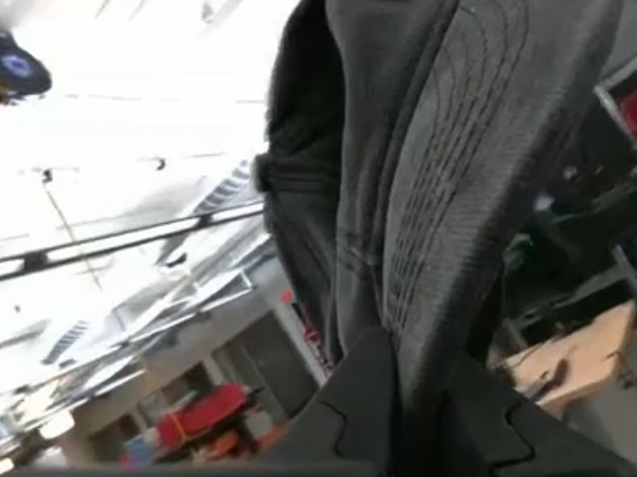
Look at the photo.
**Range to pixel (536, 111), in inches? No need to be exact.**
3

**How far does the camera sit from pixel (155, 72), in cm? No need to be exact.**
355

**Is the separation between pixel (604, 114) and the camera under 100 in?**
No

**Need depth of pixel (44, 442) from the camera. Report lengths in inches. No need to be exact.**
184

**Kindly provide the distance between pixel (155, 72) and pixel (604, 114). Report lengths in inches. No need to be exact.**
129

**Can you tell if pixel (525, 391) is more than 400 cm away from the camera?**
No

